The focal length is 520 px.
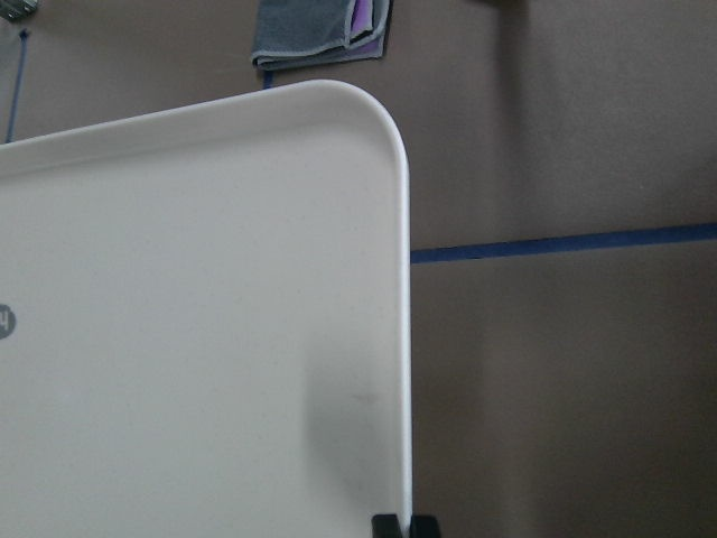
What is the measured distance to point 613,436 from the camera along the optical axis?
0.311 m

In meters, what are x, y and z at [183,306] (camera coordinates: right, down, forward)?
(-0.070, 0.016, 0.205)

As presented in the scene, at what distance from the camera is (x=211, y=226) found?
0.203m

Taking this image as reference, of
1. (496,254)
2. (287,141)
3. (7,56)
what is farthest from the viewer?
(7,56)

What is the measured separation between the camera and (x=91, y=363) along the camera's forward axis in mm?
218

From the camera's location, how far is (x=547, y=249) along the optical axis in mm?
347

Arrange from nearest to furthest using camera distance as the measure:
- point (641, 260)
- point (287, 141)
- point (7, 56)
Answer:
1. point (287, 141)
2. point (641, 260)
3. point (7, 56)

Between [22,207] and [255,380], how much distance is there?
0.145 meters

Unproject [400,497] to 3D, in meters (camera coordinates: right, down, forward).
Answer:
(0.013, 0.073, 0.164)

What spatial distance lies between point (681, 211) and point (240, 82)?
0.391 metres

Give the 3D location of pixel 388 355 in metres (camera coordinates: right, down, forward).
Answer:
(0.010, 0.030, 0.176)

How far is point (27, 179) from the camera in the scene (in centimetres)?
24.0

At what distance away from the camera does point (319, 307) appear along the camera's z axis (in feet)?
0.619

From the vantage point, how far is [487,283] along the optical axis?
0.360 meters

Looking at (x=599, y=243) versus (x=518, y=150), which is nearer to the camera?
(x=599, y=243)

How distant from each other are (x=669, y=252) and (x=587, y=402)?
0.105 m

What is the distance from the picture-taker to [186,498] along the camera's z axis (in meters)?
0.202

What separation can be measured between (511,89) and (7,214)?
1.072ft

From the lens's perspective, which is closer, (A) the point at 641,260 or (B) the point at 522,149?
(A) the point at 641,260

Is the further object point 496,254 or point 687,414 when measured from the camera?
point 496,254

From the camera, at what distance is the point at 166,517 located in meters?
0.204

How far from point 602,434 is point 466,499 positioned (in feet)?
0.315

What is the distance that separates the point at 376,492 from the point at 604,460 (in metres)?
0.197
